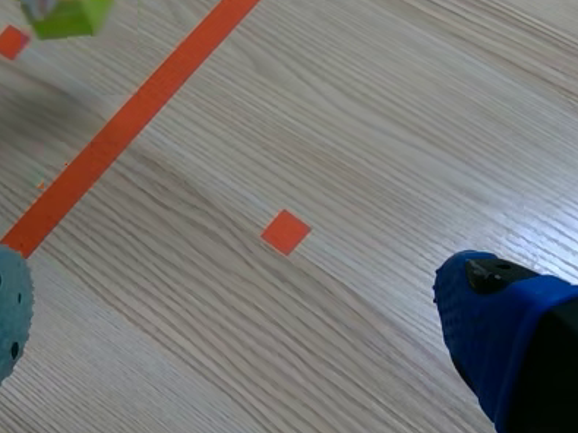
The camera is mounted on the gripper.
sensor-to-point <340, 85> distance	338 mm
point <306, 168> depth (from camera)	320 mm
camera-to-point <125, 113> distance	341 mm
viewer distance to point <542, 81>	330 mm
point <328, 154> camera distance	322 mm
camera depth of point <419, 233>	301 mm
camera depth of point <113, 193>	323 mm
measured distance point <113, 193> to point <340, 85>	144 mm
